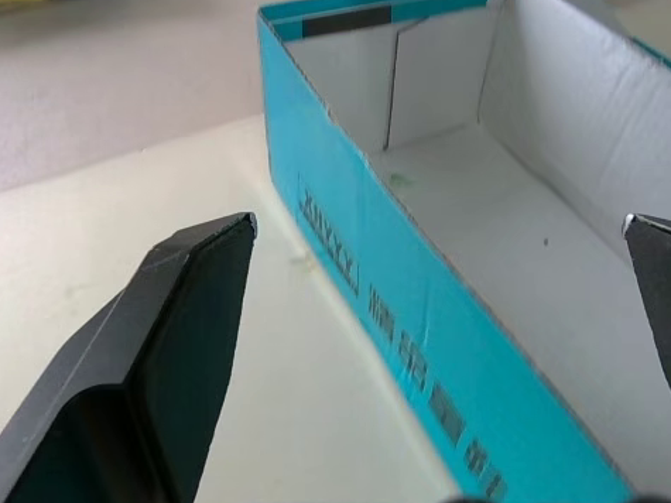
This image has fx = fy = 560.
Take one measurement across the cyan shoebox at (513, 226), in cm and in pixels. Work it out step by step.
Actual size ~ 17.0 cm
Opposite edges: (409, 401), (627, 38)
Apparent size = sqrt((627 - 409)**2 + (401 - 38)**2) = 423 px
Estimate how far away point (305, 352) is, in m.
0.210
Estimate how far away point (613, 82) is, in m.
0.241
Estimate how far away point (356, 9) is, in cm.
23.5
